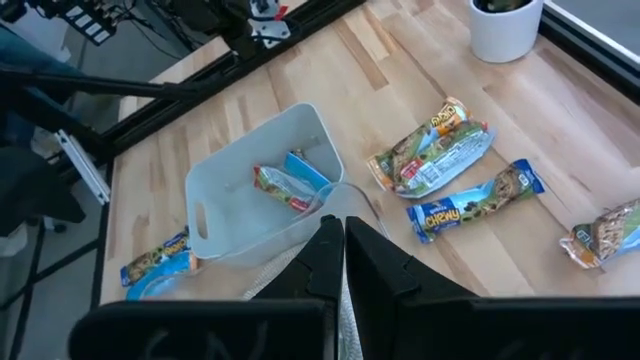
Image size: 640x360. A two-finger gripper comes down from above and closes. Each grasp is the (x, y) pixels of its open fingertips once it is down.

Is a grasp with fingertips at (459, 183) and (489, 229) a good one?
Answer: Yes

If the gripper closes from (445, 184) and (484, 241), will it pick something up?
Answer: Yes

